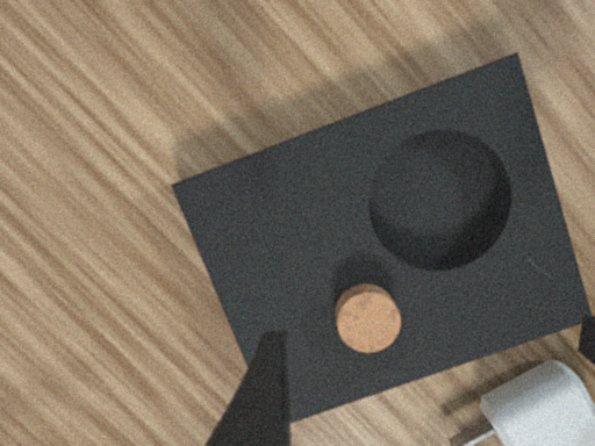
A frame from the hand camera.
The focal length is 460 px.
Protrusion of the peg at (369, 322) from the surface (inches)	0.3
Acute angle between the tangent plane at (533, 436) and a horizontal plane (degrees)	0
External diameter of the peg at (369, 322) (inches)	0.8
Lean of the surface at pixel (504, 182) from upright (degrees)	1
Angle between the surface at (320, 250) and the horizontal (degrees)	0
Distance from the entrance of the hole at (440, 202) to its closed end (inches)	0.4
